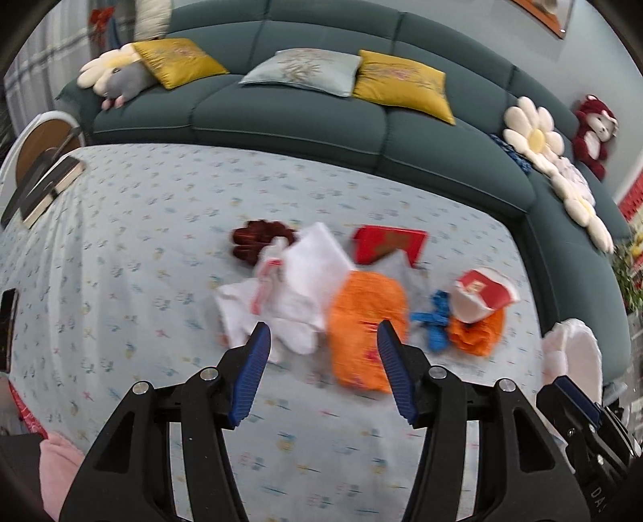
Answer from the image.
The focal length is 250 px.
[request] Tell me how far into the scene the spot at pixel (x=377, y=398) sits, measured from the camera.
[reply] ~22.4 cm
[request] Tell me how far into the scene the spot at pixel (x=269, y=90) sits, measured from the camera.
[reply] ~73.9 cm
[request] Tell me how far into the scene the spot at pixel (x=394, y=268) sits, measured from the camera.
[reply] ~30.5 cm
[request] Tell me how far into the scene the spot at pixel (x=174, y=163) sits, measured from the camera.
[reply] ~38.6 cm
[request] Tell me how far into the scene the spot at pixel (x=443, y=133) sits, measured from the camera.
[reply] ~74.2 cm
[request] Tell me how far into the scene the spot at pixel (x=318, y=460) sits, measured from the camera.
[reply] ~17.9 cm
